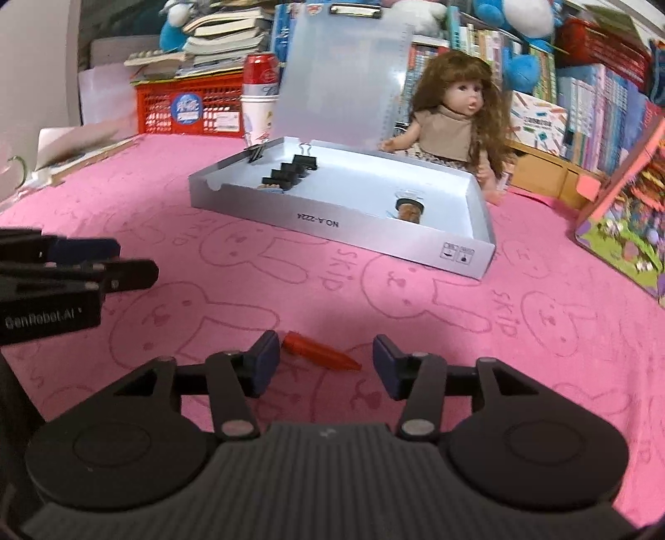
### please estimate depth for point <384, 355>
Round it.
About 4 in.

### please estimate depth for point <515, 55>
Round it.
About 16 in.

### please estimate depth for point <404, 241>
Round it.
About 10 in.

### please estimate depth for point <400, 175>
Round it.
About 17 in.

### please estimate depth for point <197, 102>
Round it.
About 23 in.

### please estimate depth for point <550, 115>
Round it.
About 16 in.

